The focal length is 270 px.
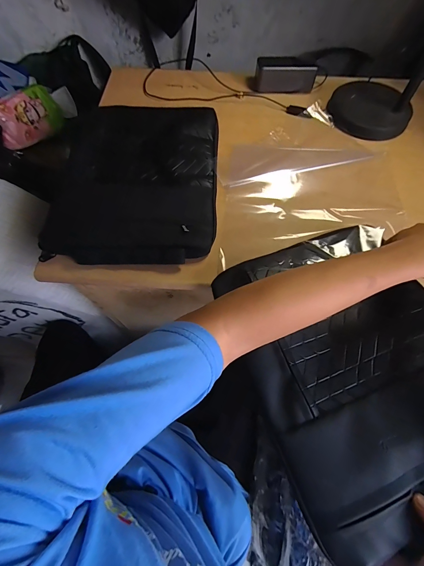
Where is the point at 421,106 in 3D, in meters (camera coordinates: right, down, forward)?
(0.468, -0.393, 0.598)

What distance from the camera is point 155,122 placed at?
501 mm

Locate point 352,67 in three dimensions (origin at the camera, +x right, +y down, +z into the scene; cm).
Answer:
(56.5, -86.8, 107.9)

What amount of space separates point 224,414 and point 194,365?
1.120 ft

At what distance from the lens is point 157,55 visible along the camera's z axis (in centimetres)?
101.7

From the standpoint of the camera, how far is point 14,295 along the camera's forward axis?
61.6 centimetres

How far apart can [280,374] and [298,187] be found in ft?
1.10

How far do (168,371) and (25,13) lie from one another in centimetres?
137.3

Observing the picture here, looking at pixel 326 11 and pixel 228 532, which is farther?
pixel 326 11

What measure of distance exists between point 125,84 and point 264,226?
0.50m

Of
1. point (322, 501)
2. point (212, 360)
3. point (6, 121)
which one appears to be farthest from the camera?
point (6, 121)

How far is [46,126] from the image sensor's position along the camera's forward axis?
1043mm

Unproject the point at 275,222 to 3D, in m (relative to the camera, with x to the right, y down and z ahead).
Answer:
(0.108, -0.102, 0.455)

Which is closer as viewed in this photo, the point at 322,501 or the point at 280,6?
the point at 322,501

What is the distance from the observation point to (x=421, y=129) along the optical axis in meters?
0.56

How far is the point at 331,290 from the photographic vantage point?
254 millimetres

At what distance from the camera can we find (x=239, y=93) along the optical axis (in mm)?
610

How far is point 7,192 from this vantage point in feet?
2.10

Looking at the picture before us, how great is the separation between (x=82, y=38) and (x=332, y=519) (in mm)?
1482

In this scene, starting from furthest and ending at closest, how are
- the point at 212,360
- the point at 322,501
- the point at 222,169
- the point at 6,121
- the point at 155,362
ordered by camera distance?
the point at 6,121
the point at 222,169
the point at 322,501
the point at 212,360
the point at 155,362

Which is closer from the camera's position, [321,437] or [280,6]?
[321,437]

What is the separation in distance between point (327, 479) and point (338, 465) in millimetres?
19

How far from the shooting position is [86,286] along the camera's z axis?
18.58 inches
